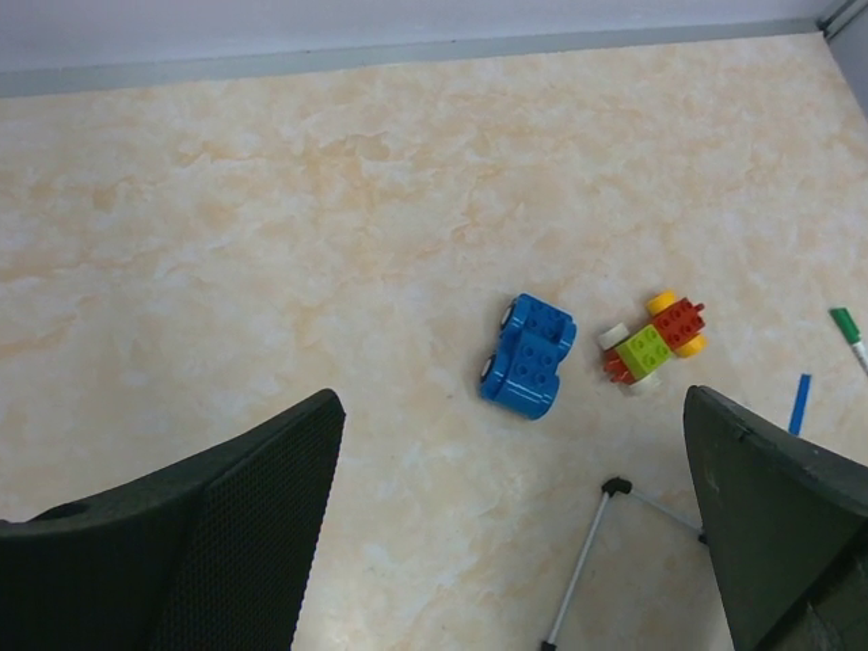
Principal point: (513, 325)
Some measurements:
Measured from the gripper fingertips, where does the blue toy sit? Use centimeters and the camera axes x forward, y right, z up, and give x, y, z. [32.8, 2.0, 1.9]
